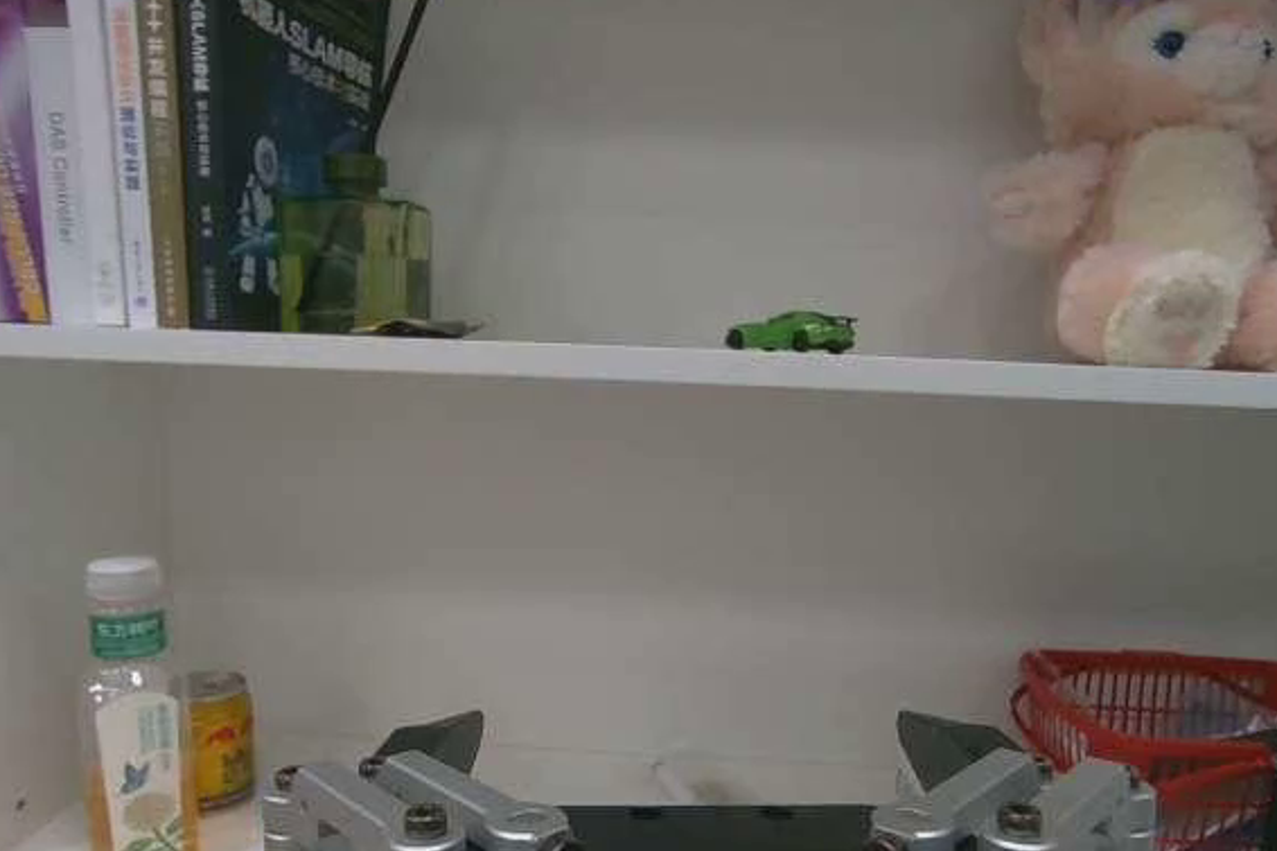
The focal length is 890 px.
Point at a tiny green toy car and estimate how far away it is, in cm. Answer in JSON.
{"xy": [802, 332], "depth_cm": 51.1}
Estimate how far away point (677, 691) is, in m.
0.761
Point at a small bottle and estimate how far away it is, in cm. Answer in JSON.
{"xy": [134, 705], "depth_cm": 53.7}
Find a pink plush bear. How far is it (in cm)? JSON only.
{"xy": [1172, 77], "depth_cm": 54.3}
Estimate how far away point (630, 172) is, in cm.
68.2
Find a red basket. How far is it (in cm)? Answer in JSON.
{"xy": [1142, 709], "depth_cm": 73.0}
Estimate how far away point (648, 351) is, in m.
0.471
